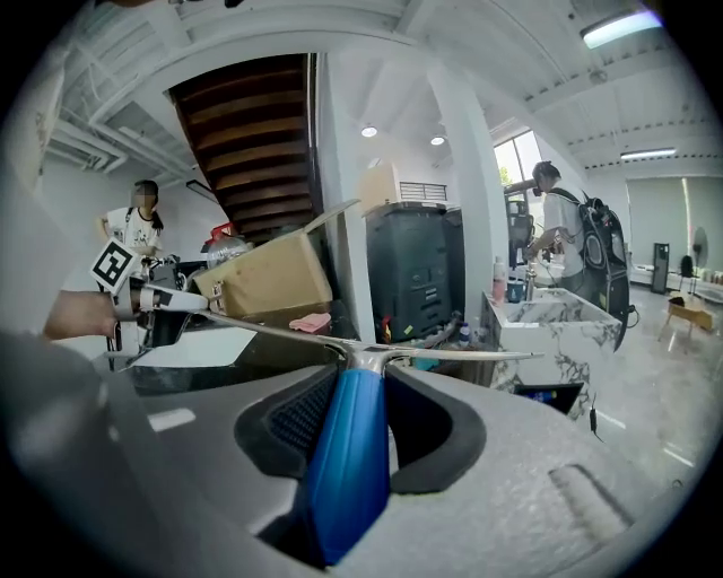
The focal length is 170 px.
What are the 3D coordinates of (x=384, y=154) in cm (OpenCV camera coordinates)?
(72.6, -418.9, 463.5)

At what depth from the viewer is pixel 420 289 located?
1.072 metres

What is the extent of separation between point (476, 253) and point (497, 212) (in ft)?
0.981

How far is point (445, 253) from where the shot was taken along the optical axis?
1144 millimetres

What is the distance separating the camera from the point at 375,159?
182.35 inches

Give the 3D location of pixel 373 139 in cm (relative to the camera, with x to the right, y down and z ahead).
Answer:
(36.7, -466.7, 447.0)

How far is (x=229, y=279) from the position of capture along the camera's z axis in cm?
59.6

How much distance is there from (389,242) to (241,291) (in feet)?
2.729

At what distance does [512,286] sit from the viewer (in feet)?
1.980

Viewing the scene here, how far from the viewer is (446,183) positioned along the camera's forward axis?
5.237 meters

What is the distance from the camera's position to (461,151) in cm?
88.7

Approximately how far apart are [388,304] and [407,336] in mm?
254

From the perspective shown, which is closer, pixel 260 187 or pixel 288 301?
pixel 288 301

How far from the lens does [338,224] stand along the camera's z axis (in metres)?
1.134

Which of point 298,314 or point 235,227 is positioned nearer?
point 298,314

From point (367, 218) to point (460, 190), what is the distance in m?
0.693

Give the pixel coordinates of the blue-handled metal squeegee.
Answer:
[343, 474]

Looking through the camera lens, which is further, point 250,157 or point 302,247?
point 250,157
